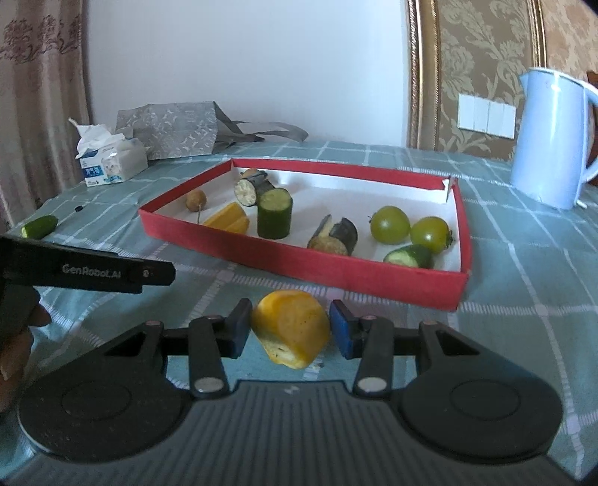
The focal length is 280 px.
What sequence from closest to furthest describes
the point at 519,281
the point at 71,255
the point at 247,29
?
the point at 71,255 < the point at 519,281 < the point at 247,29

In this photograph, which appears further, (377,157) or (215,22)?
(215,22)

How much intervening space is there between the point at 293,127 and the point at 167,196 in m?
0.39

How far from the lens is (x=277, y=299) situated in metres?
0.12

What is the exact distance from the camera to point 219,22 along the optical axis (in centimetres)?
66.0

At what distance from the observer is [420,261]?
178 millimetres

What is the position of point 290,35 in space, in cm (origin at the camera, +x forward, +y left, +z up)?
(64.5, 0.1, 57.5)

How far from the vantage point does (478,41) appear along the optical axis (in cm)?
43.7

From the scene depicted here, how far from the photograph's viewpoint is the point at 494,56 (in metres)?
0.44

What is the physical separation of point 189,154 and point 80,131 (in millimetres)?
268

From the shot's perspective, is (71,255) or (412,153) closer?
(71,255)

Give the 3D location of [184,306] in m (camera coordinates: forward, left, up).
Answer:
(0.196, 0.080, -0.052)

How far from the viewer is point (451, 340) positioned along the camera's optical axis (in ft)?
0.24

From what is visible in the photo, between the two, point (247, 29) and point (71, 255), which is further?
point (247, 29)

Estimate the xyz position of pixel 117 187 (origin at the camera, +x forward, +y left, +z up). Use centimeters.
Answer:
(45.4, 32.9, 9.5)

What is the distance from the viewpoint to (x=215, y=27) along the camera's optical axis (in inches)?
26.45

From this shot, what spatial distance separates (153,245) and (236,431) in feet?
0.88

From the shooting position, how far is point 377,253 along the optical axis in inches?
9.19

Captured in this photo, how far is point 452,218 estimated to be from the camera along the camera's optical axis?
26.7 centimetres

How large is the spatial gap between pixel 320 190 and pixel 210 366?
31.5 centimetres

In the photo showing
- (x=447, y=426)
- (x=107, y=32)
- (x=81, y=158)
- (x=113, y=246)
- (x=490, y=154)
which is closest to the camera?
(x=447, y=426)

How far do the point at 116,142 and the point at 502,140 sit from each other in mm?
910

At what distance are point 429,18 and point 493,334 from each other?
686 mm
